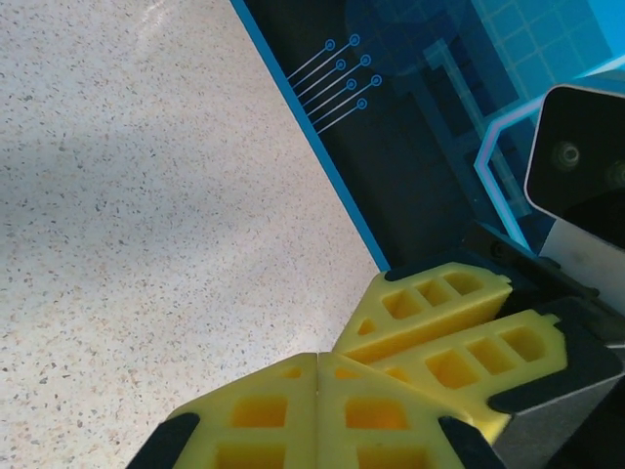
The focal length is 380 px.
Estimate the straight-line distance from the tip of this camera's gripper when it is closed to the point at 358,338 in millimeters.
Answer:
17

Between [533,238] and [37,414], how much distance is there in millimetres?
636

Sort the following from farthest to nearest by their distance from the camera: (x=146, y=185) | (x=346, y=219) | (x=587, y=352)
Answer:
(x=346, y=219) → (x=146, y=185) → (x=587, y=352)

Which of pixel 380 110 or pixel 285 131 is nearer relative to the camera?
pixel 285 131

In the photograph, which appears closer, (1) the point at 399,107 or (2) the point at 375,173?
(1) the point at 399,107

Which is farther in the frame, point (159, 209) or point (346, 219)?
point (346, 219)

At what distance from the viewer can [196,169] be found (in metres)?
0.399

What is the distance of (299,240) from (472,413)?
415 millimetres

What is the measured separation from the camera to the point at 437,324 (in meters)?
0.109

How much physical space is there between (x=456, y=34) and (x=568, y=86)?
1.717 feet

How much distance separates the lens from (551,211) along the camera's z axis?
12.8 centimetres

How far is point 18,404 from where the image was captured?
21.3cm

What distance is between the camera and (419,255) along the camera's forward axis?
26.72 inches

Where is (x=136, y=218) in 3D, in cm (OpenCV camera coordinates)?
(-14.9, -1.3, 31.9)

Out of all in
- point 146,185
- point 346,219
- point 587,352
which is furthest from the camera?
point 346,219

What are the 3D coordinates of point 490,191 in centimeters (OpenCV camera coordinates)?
(28.1, -6.8, 59.6)

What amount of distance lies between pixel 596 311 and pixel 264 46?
665 mm

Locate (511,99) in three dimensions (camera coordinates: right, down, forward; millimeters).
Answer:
(288, -195, 546)

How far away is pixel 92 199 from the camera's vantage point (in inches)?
11.61

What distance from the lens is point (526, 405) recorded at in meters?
0.084

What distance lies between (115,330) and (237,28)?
0.508m

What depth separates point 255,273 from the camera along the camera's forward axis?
406 mm

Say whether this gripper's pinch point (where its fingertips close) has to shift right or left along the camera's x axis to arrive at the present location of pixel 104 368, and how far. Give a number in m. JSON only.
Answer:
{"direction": "left", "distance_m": 0.142}

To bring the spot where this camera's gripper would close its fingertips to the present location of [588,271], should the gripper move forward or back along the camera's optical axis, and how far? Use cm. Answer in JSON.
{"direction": "forward", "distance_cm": 3.8}

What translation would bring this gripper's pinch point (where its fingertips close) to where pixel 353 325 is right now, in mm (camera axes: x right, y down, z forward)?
(10, -8, 16)

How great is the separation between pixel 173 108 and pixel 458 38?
1.374ft

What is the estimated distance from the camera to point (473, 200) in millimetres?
611
